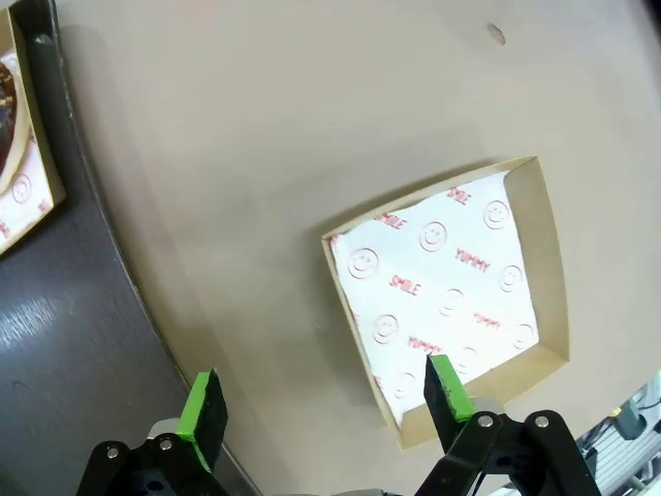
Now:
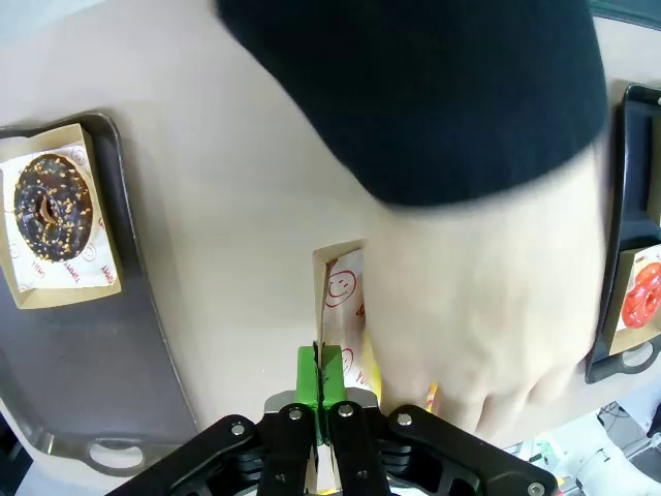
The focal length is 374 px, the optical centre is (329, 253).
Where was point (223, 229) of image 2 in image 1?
[206, 90]
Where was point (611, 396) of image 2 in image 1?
out of view
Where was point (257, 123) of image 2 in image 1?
out of view
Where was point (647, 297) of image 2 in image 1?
out of view
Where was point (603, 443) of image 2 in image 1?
out of view
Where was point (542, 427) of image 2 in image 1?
out of view
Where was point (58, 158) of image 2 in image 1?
out of view
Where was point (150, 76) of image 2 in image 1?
out of view
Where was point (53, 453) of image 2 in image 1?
out of view
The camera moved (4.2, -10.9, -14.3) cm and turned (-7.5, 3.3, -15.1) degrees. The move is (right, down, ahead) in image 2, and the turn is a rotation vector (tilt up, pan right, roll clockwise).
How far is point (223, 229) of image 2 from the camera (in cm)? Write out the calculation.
Match in image 1: (206, 90)
Lens distortion: too large to triangulate
Depth by eye ≈ 31.2 cm
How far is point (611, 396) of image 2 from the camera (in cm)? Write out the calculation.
Match in image 1: out of view, so can't triangulate
Depth by eye ≈ 46.7 cm
